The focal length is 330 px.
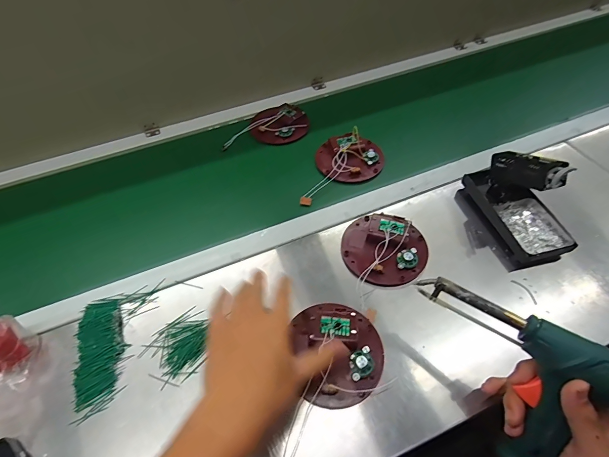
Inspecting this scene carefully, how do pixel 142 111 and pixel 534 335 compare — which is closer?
pixel 534 335

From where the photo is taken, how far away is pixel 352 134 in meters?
0.620

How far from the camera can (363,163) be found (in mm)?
603

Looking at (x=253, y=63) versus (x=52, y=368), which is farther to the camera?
(x=253, y=63)

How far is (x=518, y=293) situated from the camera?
448 millimetres

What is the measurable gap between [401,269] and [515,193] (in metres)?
0.224

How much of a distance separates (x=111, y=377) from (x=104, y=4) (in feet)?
3.981

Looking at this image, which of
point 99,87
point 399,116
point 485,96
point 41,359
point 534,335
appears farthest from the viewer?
point 399,116

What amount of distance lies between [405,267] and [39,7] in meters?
1.317

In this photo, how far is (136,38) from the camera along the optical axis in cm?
115.1

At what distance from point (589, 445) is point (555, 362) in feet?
0.204

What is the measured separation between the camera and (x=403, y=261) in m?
0.466

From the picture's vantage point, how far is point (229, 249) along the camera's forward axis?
0.500 meters

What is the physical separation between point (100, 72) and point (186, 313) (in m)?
1.126

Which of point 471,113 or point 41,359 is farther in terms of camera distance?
point 471,113

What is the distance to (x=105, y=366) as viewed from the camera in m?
0.396

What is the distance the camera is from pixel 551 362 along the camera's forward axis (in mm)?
290

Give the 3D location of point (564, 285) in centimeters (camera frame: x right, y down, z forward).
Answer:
(34.2, 7.7, 44.8)

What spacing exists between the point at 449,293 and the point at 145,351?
36.8 centimetres

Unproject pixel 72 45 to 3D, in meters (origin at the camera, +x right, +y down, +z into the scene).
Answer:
(-0.777, -0.606, 1.096)

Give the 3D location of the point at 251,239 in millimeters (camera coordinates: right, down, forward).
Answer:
(-84, 19, 512)

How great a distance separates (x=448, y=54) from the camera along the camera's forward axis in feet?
2.851

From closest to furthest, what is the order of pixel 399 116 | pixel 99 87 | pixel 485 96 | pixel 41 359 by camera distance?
pixel 41 359, pixel 99 87, pixel 485 96, pixel 399 116
